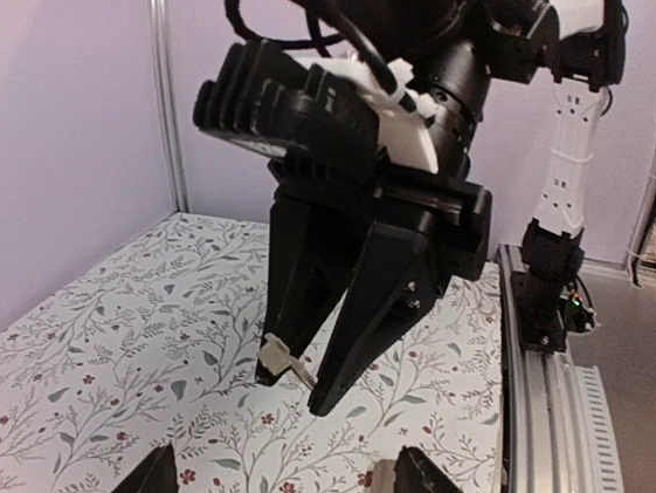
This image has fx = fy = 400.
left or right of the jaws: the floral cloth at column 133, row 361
Left.

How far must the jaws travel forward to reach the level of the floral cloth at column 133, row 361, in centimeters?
31.9 centimeters.

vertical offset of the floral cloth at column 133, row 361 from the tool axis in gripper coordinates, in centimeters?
Down: 23.2 centimeters.

